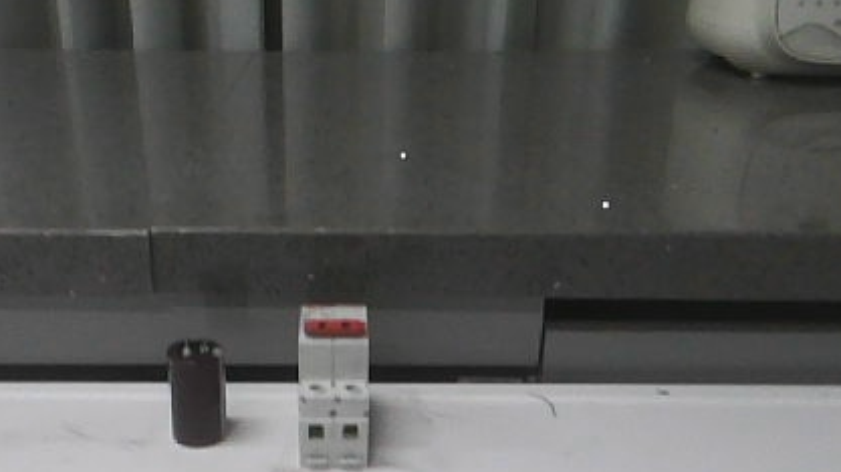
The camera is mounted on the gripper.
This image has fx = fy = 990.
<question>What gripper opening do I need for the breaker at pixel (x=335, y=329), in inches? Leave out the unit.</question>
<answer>1.4</answer>
